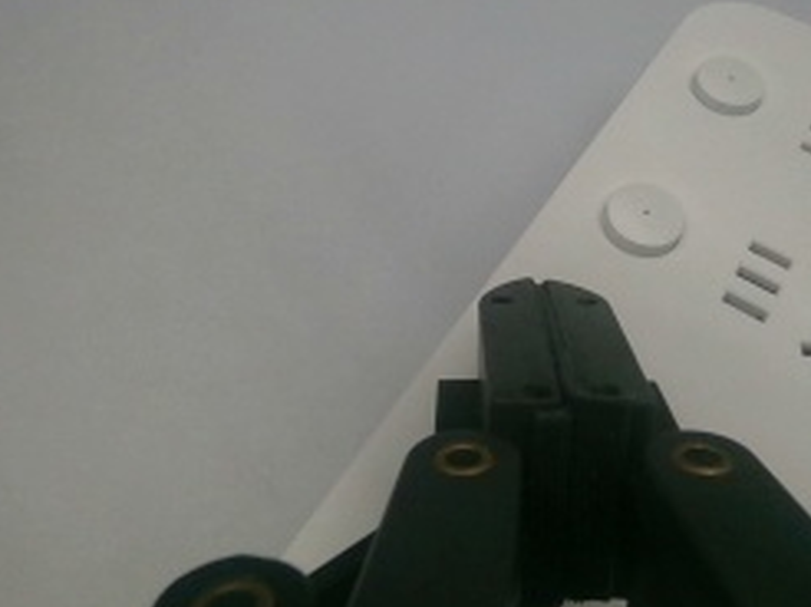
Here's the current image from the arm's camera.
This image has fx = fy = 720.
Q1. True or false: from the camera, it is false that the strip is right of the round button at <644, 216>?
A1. False.

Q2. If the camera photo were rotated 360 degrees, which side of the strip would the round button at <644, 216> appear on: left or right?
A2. Left.

